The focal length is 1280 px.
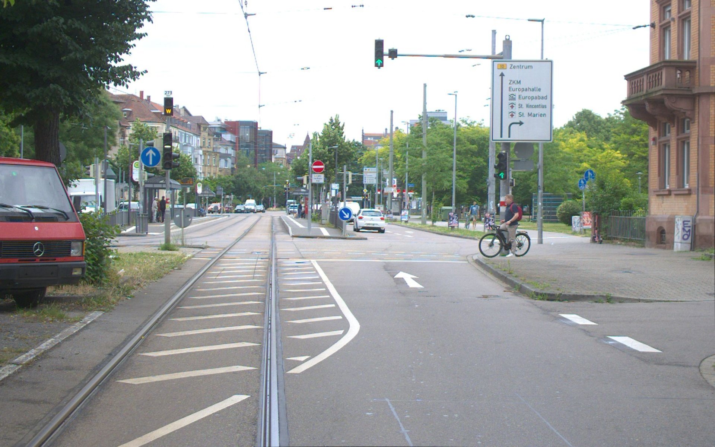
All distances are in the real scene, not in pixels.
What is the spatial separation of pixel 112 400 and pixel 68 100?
879cm

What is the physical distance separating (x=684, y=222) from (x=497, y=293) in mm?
19173

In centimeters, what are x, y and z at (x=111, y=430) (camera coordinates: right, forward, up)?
(-162, 849, -140)

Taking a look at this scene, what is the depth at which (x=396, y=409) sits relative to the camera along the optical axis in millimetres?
9413

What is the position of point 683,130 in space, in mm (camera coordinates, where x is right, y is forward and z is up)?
(10174, 39544, 2714)

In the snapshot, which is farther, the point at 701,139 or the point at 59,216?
the point at 701,139

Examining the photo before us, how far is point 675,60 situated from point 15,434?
35.5m

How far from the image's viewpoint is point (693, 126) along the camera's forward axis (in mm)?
38957

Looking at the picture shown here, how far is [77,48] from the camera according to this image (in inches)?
701

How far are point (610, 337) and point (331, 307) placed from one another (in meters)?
4.55

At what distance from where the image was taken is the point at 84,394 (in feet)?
32.9

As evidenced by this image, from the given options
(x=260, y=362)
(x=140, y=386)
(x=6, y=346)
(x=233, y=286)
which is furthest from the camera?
(x=233, y=286)

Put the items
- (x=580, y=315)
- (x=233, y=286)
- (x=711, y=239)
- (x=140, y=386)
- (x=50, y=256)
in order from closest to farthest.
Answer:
(x=140, y=386), (x=50, y=256), (x=580, y=315), (x=233, y=286), (x=711, y=239)

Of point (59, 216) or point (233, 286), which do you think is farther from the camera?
point (233, 286)

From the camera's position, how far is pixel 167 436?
8255mm

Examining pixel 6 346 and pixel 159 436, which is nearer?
pixel 159 436

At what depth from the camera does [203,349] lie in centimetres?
1317

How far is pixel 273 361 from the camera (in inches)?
484

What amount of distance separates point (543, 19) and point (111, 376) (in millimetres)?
40267

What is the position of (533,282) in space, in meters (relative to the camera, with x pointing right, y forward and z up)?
(3.18, 22.78, -1.12)

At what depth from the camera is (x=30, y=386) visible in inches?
405

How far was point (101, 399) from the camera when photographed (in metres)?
9.85

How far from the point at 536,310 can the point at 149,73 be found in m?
6.67
